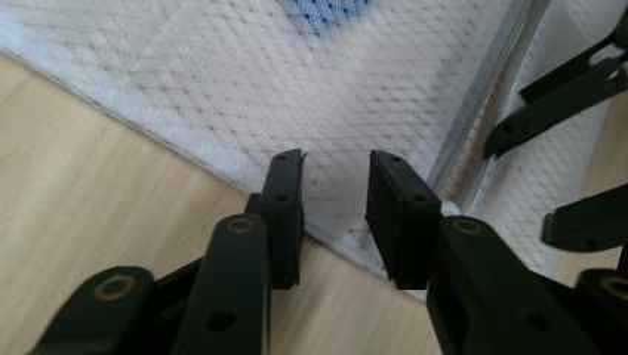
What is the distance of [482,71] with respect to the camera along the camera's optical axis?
0.480 feet

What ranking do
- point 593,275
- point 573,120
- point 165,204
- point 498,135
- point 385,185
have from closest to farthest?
point 593,275, point 385,185, point 165,204, point 498,135, point 573,120

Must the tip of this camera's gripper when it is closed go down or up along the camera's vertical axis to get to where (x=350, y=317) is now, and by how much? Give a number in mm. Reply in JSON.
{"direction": "down", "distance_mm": 51}

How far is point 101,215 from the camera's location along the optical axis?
10.3 centimetres

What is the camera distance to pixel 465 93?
5.60 inches

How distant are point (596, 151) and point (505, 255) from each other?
153 mm

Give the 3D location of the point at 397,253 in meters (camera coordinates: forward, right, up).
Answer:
(0.081, 0.021, -0.019)

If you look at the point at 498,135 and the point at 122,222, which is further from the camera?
the point at 498,135

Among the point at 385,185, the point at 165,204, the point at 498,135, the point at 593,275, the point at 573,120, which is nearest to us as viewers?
the point at 593,275

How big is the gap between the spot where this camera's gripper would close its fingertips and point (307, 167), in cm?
1.7

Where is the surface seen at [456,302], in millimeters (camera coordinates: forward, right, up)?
(69, 31, -27)

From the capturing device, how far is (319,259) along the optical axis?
0.120 m

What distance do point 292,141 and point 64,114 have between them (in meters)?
0.075

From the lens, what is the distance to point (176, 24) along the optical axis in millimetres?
114

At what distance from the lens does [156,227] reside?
0.350 ft

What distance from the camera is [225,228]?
69mm

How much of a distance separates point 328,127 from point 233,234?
0.230 feet

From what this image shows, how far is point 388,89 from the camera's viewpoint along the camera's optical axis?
0.134 meters

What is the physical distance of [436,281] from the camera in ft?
0.250

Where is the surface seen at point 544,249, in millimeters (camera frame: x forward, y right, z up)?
(146, 105, -33)

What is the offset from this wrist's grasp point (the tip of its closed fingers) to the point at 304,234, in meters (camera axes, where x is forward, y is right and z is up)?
(0.008, -0.014, -0.019)

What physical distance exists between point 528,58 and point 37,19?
199mm

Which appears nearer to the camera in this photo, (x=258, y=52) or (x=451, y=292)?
(x=451, y=292)

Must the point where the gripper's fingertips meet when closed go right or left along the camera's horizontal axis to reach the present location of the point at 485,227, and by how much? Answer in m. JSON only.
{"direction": "right", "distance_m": 0.028}

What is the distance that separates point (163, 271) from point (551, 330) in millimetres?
103
